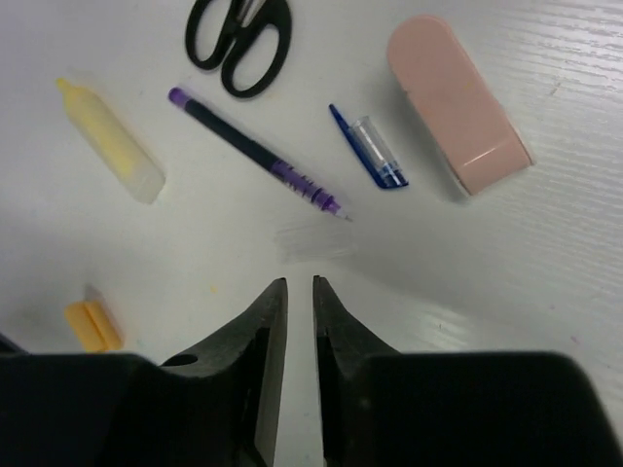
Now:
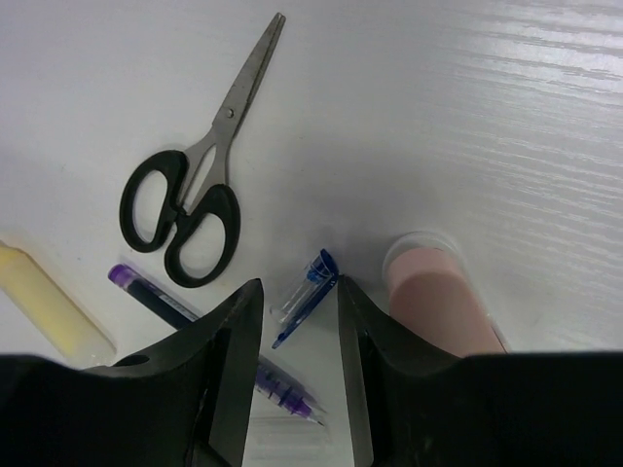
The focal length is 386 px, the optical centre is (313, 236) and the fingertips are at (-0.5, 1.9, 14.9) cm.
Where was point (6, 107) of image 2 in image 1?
out of view
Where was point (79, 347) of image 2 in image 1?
[134, 170]
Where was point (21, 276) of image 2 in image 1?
[88, 108]
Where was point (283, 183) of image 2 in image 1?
out of view
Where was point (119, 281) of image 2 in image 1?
[177, 101]
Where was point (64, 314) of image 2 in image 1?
[124, 142]
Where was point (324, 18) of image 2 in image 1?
out of view
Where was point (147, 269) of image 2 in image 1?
[202, 92]
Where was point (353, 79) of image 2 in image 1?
out of view
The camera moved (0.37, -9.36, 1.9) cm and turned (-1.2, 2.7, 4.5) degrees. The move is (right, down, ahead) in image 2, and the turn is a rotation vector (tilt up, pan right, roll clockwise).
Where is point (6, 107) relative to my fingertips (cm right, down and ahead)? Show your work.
In image 1: out of view, so can't triangulate
Depth: about 19.3 cm
Right of the camera: about -15.6 cm
Down from the camera: about -6.5 cm
From the fingertips = (right, down, depth) - fingertips = (-15.6, -6.5, 19.3) - (-0.5, 1.9, 14.9) = (-15.1, -8.4, 4.4) cm
Between the fingers? no
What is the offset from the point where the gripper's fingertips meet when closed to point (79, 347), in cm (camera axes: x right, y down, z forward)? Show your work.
In image 1: (134, 170)
Lens distortion: small
Corrected for the turn = (134, 170) rotated by (1.2, -2.7, -4.5) degrees = (106, 175)
Parallax in y = 175 - 347 = -172 px
Pixels from centre = 175 - 236 = -61 px
Depth = (focal length * move down - pixels from centre * move ahead) / parallax = (386 * (-9.36) - (-61) * 1.9) / (-172) = (-3612.96 - (-115.9)) / (-172) = -3497.06 / (-172) = 20.3 cm
Right of the camera: about -12.5 cm
Down from the camera: about 5.9 cm
From the fingertips = (right, down, depth) - fingertips = (-12.5, 5.9, 20.3) - (-0.5, 1.9, 14.9) = (-12.0, 4.0, 5.4) cm
Between the fingers? no
